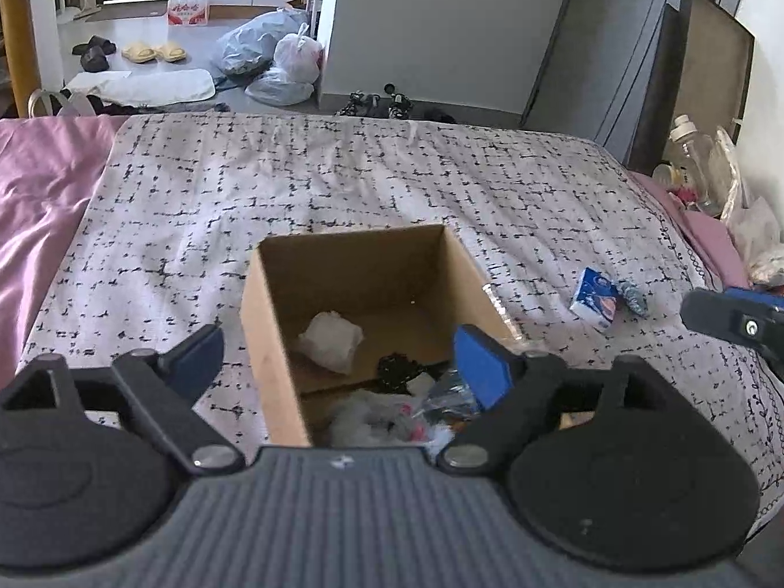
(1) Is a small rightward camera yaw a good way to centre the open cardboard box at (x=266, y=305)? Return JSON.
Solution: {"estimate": "no"}
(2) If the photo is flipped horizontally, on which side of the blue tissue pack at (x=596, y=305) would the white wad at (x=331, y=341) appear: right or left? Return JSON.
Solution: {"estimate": "right"}
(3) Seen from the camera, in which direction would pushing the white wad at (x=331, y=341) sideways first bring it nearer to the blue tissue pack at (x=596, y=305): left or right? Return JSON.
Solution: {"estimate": "right"}
